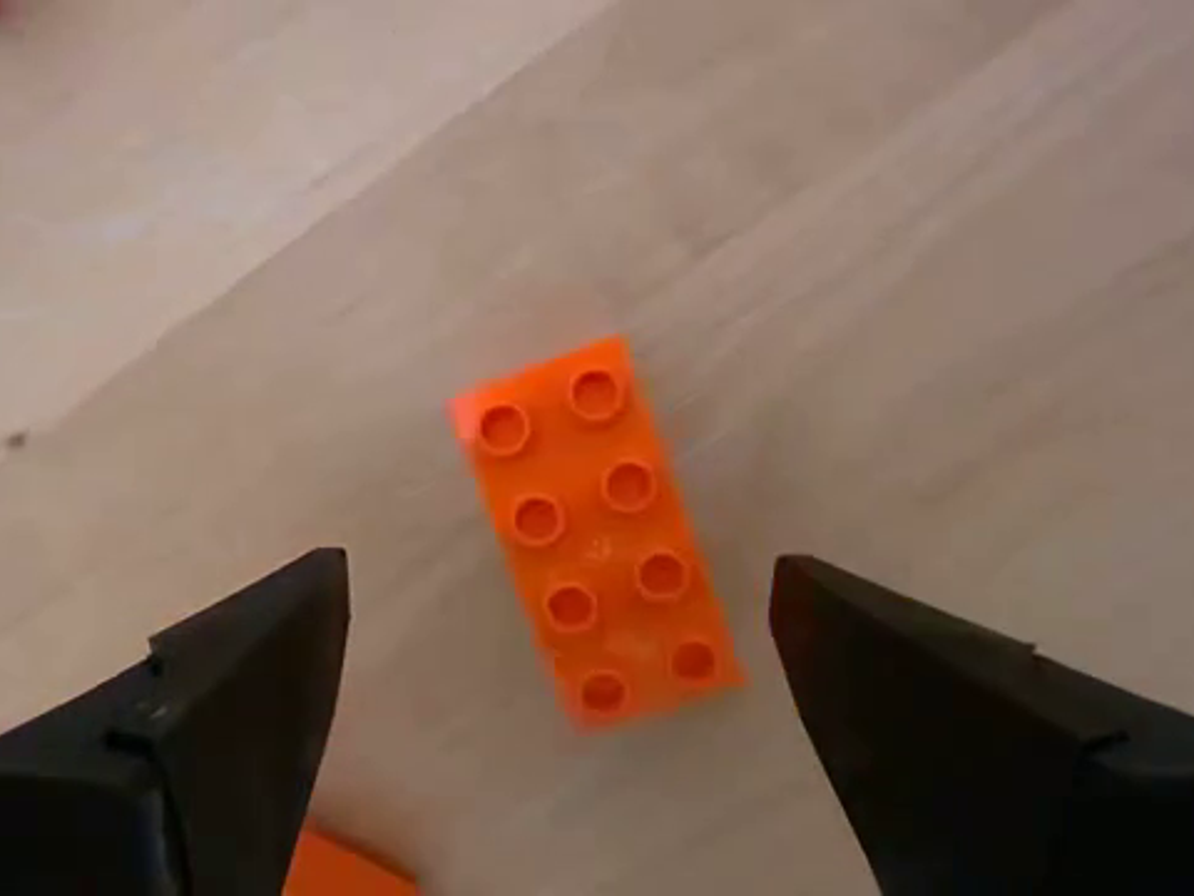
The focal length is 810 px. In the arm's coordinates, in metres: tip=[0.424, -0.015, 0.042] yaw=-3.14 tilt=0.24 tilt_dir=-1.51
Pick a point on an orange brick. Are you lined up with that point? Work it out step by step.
Orange brick: at (595, 531)
Where the gripper would land: (544, 551)
Gap right in the picture ~ 0.008 m
Gap up in the picture ~ 0.003 m
Picture right, in the arm's axes = (cos(yaw), sin(yaw)) = (cos(-3.14), sin(-3.14)) = (-1.000, -0.002)
Picture up, in the arm's axes = (-sin(yaw), cos(yaw)) = (0.002, -1.000)
Move = gap right * picture right + gap up * picture up = 0.008 * (-1.000, -0.002) + 0.003 * (0.002, -1.000) = (-0.008, -0.003) m
New position = tip + move = (0.424, -0.015) + (-0.008, -0.003) = (0.416, -0.018) m
Distance to move = sqrt((-0.008)**2 + (-0.003)**2) = 0.009 m
Lined up (within 0.02 m)? 0.009 < 0.02, so yes
